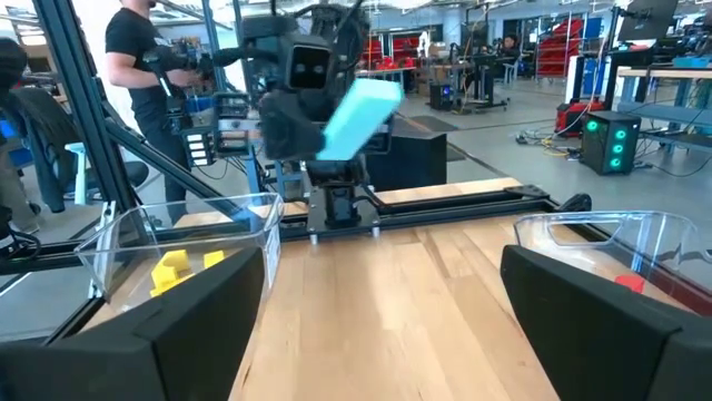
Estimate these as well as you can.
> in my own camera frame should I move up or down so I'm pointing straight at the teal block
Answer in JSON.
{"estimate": "up"}
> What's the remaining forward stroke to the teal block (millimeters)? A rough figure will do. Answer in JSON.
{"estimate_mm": 184}
